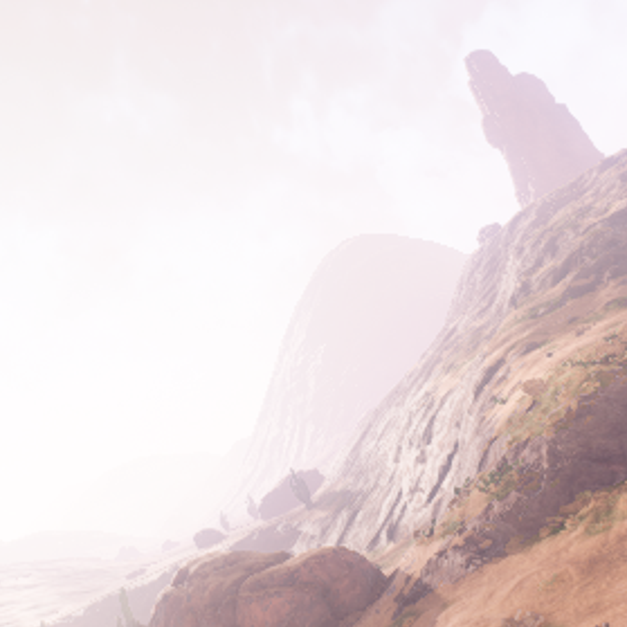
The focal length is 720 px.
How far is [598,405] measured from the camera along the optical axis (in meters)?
31.3

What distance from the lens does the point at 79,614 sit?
237 feet

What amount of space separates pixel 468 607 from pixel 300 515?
161 feet

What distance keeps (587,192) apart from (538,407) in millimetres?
47699

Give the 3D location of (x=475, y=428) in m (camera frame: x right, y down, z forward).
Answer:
(8.98, 6.24, 41.26)

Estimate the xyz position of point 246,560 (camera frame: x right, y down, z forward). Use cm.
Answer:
(-315, 1117, 3408)

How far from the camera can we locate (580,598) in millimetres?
21167

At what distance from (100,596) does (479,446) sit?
5443 centimetres

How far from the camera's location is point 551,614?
69.1 feet

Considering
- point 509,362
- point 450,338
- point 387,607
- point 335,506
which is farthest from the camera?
point 450,338

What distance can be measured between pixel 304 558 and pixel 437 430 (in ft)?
75.9

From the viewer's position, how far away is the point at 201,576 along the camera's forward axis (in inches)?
1323

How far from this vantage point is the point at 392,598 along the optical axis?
94.8 feet

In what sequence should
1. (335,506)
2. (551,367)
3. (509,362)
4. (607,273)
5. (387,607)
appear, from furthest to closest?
(335,506), (607,273), (509,362), (551,367), (387,607)

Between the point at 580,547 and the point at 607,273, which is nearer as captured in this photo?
the point at 580,547

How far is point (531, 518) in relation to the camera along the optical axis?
92.1 ft

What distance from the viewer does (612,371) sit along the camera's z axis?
3369 centimetres

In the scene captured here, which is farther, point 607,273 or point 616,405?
point 607,273

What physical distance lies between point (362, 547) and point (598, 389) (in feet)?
90.8

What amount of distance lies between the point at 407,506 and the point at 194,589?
2318 centimetres

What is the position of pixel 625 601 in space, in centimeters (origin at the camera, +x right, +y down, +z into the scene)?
(806, 736, 1968)

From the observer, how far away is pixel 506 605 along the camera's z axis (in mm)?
23064

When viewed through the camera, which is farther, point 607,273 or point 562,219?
point 562,219
